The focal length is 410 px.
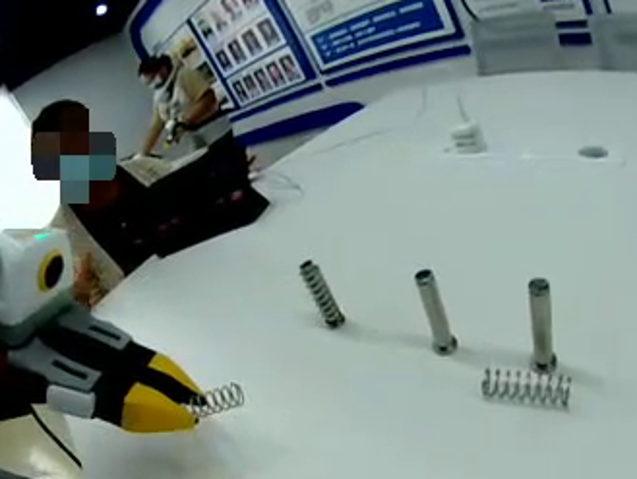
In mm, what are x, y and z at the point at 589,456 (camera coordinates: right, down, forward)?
(133, 93, 142)

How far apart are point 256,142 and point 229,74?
740mm

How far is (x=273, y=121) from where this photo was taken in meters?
3.557

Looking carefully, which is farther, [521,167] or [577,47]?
[577,47]

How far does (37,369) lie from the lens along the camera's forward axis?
19.3 cm

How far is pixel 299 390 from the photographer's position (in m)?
0.268

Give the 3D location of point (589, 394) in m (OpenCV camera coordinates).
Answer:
(0.147, 0.072, 0.171)

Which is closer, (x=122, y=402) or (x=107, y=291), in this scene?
(x=122, y=402)

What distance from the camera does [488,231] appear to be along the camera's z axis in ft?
1.130

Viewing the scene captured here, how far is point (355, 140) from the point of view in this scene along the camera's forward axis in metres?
0.831

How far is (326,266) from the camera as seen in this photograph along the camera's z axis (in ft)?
1.341

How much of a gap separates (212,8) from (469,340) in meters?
3.661

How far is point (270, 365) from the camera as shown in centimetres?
30.6

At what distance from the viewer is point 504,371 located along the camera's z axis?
210mm

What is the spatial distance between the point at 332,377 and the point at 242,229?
15.68 inches

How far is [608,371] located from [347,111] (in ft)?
9.759

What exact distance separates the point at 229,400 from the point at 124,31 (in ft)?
17.100

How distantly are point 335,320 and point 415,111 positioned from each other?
27.44 inches

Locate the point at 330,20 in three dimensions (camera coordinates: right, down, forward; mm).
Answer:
(88, -1520, 2505)

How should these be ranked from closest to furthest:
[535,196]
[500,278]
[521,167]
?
[500,278] < [535,196] < [521,167]

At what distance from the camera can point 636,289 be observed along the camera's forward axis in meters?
0.215

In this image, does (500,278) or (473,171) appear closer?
(500,278)

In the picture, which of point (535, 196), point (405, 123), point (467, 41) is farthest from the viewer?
point (467, 41)
